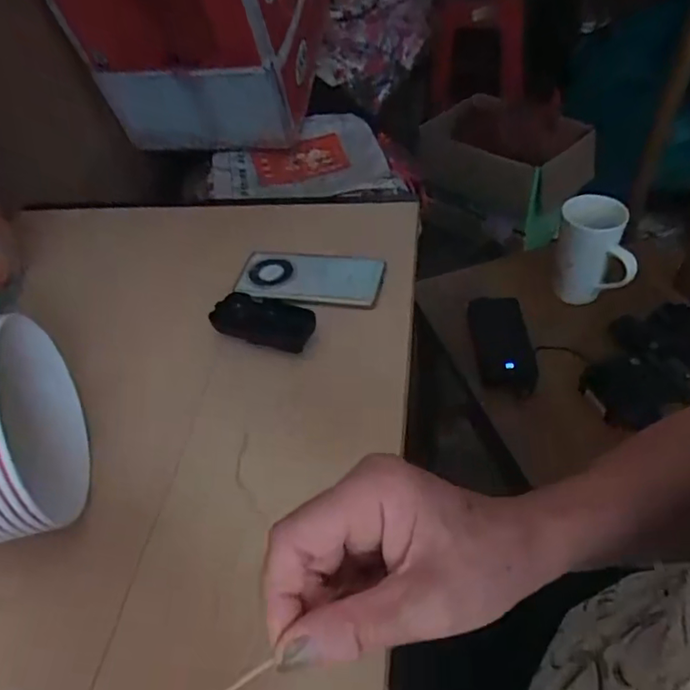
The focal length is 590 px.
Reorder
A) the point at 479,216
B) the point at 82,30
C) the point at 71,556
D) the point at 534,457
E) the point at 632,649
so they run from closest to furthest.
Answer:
1. the point at 632,649
2. the point at 71,556
3. the point at 534,457
4. the point at 82,30
5. the point at 479,216

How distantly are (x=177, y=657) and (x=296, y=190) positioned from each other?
33.92 inches

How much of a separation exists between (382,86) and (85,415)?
1258mm

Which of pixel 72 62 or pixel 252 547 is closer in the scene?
pixel 252 547

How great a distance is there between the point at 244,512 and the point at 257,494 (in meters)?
0.04

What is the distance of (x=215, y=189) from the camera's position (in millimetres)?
1157

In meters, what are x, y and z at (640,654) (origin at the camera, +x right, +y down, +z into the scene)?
(0.173, 0.182, 0.344)

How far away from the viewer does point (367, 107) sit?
152.0cm

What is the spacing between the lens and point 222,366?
56.1cm

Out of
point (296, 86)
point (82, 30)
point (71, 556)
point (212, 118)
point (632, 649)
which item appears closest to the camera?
point (632, 649)

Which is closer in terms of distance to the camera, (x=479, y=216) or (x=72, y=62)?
(x=72, y=62)

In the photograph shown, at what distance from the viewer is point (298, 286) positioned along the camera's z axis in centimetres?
64.4

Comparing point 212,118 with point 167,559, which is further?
point 212,118

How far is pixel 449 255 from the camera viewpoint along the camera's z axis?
60.70 inches

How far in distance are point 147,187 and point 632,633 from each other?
1.16 metres

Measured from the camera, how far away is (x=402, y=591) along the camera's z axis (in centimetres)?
22.5

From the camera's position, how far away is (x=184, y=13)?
90.6 cm

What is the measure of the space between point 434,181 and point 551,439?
0.88 m

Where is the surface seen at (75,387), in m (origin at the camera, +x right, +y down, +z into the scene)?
(-0.229, 0.036, 0.497)

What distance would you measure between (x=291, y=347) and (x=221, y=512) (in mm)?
172

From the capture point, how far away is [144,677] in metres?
0.51

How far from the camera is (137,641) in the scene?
51.1cm

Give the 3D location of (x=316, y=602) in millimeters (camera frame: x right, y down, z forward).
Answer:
(-12, 106, 242)
